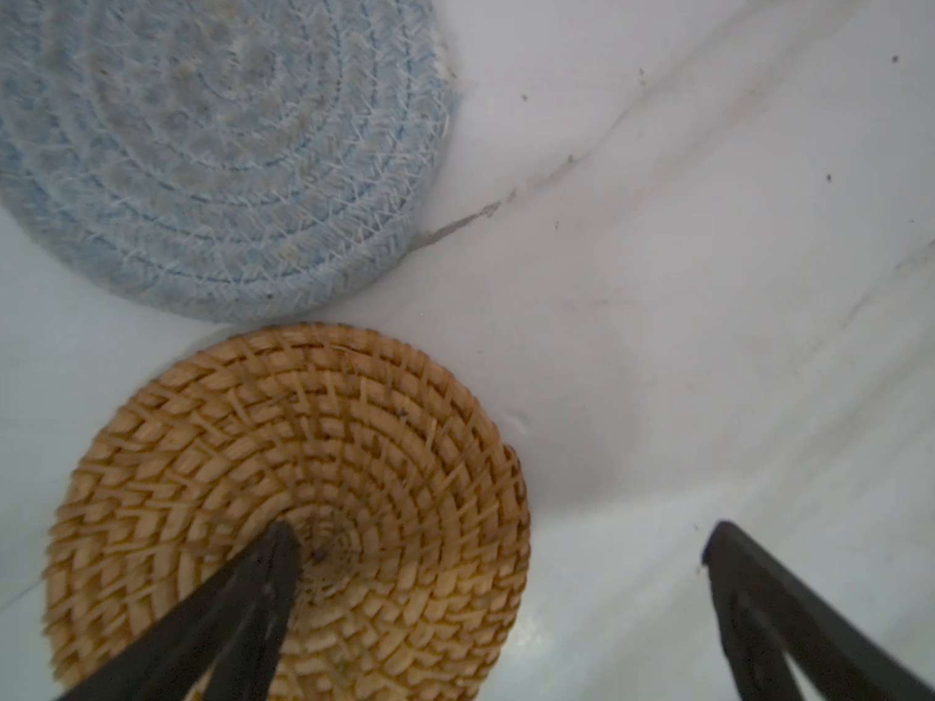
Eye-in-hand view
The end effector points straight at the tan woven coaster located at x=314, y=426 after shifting 4.3 cm to the left and 2.0 cm up.
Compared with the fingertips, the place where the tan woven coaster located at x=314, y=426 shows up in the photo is higher.
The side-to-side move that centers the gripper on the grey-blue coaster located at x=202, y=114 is 6.5 cm to the left.
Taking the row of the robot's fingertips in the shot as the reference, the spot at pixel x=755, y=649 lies below it.
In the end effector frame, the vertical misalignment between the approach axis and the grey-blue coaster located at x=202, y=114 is 8.2 cm up.
